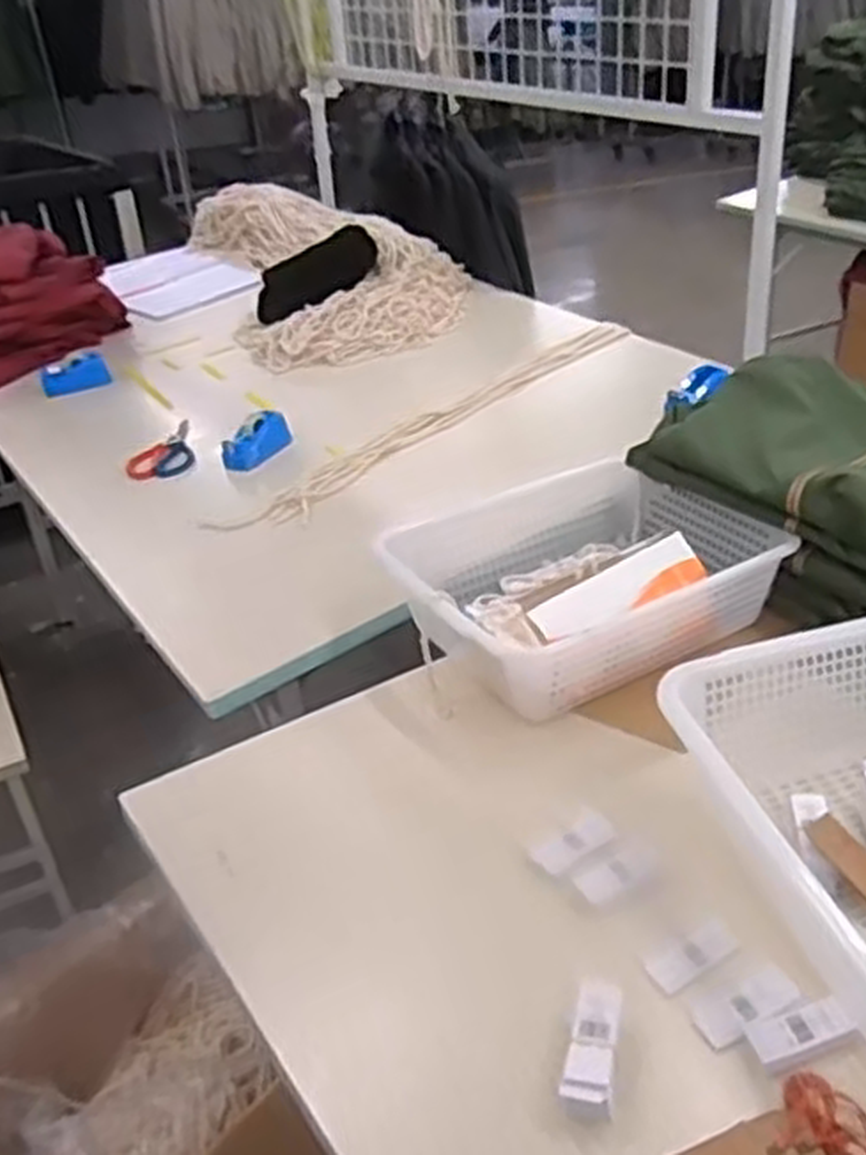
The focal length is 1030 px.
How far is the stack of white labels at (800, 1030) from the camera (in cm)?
79.0
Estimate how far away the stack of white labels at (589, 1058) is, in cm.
77.4
